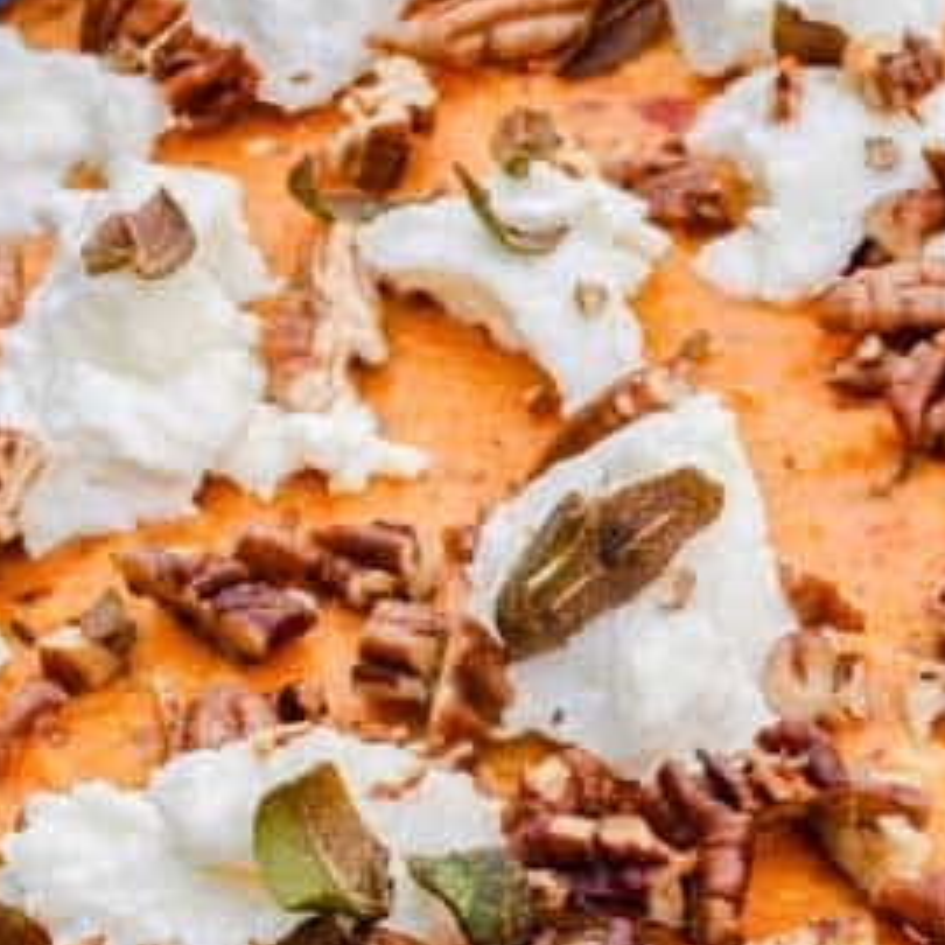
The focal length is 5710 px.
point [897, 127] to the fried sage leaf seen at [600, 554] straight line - 3.9 in
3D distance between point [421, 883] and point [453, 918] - 0.2 in
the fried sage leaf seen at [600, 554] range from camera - 27.3 in
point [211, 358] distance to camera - 28.9 in
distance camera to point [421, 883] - 26.4 in
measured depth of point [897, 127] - 30.2 in
